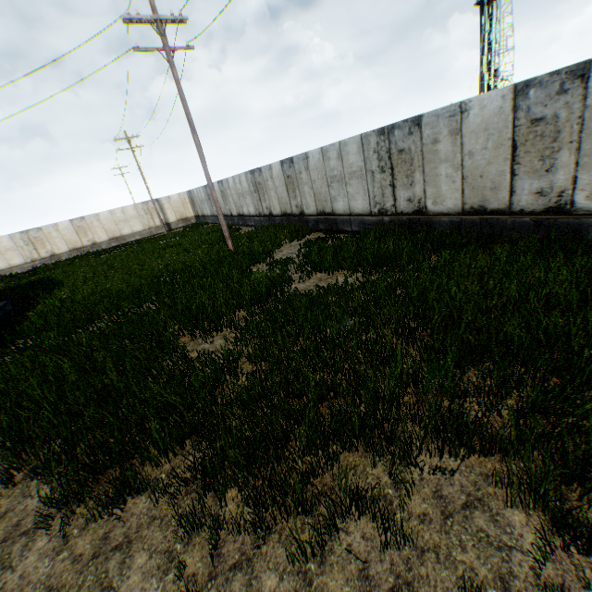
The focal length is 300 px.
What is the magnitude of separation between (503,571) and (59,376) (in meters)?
7.66

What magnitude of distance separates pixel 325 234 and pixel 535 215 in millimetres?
8209

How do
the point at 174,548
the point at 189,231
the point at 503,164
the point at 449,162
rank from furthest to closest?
1. the point at 189,231
2. the point at 449,162
3. the point at 503,164
4. the point at 174,548

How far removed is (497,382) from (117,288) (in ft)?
45.1

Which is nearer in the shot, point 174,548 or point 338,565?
point 338,565

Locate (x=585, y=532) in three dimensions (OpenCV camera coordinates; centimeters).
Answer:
(236, 193, 241)

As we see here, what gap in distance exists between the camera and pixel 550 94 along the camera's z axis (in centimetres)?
623

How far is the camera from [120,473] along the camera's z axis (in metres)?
3.74

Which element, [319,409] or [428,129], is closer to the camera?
[319,409]

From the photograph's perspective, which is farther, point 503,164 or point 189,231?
point 189,231

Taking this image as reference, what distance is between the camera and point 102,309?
10.0m

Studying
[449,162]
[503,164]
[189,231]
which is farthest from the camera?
[189,231]

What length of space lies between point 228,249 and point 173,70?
751cm

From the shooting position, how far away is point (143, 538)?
3.17 meters

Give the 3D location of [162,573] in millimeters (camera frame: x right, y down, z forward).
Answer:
(-1282, 2658, 2840)

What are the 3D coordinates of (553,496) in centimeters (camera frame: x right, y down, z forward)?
(227, 177, 261)

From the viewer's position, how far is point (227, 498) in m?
3.38

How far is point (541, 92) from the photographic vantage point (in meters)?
6.34

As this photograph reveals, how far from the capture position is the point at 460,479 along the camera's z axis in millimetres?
2990

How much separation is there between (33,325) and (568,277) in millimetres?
15618

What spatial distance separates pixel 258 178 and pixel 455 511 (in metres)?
18.7

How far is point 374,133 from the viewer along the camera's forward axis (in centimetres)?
1021

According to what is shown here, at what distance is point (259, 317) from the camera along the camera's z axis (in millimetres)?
7086
